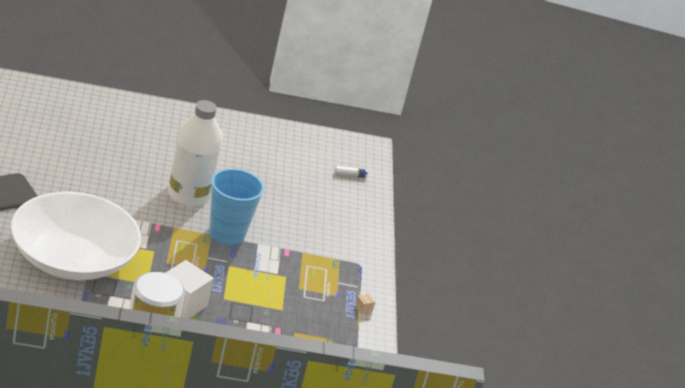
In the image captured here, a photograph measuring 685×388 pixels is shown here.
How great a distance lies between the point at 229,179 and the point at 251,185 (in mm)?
33

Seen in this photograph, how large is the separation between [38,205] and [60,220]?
0.039 m

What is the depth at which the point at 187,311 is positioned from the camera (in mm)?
2374

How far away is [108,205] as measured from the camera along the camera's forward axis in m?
2.485

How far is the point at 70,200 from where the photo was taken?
248.5 centimetres

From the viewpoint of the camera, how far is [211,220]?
2528 millimetres

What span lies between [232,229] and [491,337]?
142.4 centimetres

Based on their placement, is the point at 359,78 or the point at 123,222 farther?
the point at 359,78

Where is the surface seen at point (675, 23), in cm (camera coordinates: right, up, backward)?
(96.4, 49.2, -512.8)

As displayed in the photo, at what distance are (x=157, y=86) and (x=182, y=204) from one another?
1799 mm

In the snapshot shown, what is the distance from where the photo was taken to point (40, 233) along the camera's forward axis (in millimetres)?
2454

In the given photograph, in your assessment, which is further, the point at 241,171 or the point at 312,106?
the point at 312,106

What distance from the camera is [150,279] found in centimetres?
224.4

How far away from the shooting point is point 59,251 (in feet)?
7.999

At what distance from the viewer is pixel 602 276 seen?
13.458 ft

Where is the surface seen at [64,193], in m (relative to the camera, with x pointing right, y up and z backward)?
(-0.389, 0.001, -2.479)

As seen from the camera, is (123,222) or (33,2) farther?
(33,2)
